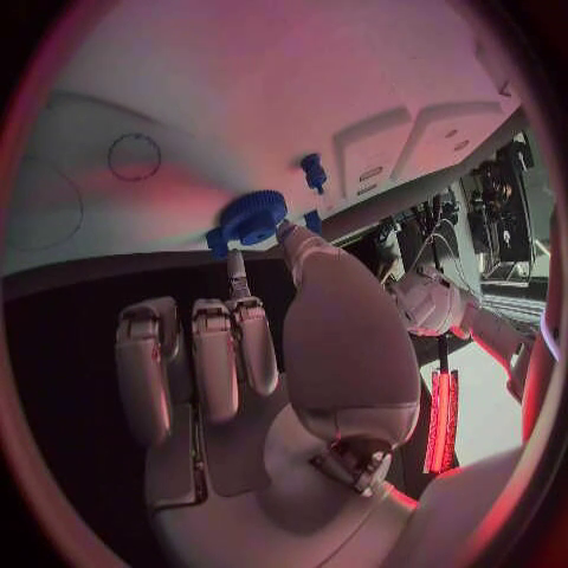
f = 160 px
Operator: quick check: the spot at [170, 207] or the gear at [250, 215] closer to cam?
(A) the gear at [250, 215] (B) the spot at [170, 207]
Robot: (B)
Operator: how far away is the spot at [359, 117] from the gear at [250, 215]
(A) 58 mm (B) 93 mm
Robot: (B)
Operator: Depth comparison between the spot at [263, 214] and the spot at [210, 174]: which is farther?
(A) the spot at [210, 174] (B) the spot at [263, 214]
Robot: (B)
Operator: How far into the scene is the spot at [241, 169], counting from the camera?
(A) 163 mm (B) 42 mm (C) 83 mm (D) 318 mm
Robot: (C)
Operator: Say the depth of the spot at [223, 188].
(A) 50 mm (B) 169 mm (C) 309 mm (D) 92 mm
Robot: (D)
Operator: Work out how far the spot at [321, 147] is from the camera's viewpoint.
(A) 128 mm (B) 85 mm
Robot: (B)
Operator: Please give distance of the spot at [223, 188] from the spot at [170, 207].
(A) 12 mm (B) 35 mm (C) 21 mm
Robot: (B)
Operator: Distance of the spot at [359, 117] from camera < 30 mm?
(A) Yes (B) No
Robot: (B)
